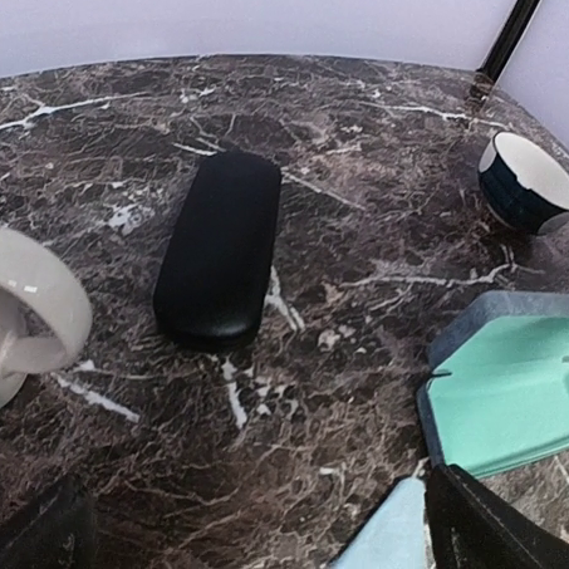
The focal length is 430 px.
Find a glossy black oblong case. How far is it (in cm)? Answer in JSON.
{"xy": [211, 285], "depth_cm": 23.0}
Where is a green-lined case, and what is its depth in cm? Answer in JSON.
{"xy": [505, 402], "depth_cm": 25.3}
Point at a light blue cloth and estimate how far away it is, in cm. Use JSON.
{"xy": [391, 543], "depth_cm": 18.8}
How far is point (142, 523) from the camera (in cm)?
17.7
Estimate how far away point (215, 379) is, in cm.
23.2
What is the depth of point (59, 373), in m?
0.21
